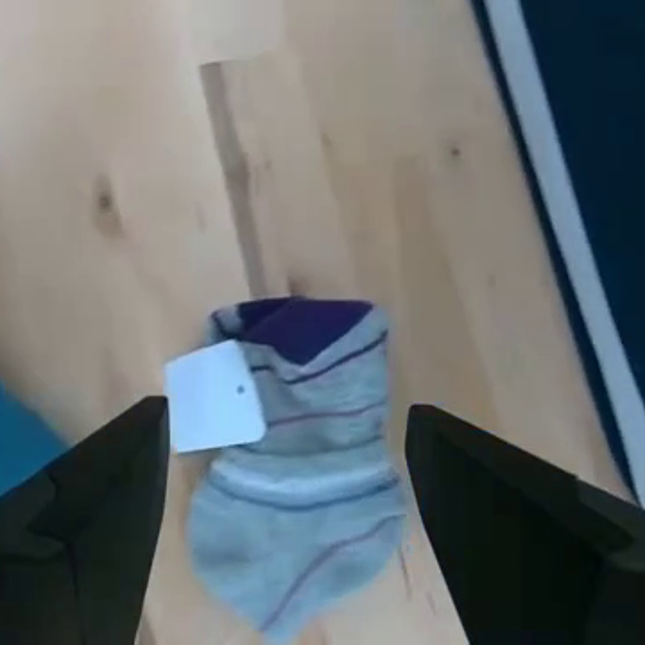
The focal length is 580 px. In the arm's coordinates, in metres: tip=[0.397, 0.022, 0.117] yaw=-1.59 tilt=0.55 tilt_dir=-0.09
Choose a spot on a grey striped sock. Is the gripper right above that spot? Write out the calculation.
Grey striped sock: at (298, 468)
Where the gripper would land: (256, 431)
Error right in the picture ≈ 0.014 m
Error up in the picture ≈ -0.012 m
Picture right, in the arm's axes = (cos(yaw), sin(yaw)) = (cos(-1.59), sin(-1.59)) = (-0.019, -1.000)
Picture up, in the arm's axes = (-sin(yaw), cos(yaw)) = (1.000, -0.019)
Move = error right × picture right + error up × picture up = 0.014 × (-0.019, -1.000) + (-0.012) × (1.000, -0.019) = (-0.012, -0.014) m
Target = tip + move = (0.397, 0.022) + (-0.012, -0.014) = (0.385, 0.008) m
Distance to move = √((-0.012)² + (-0.014)²) = 0.018 m
Lined up (within 0.02 m)? 0.018 < 0.02, so yes
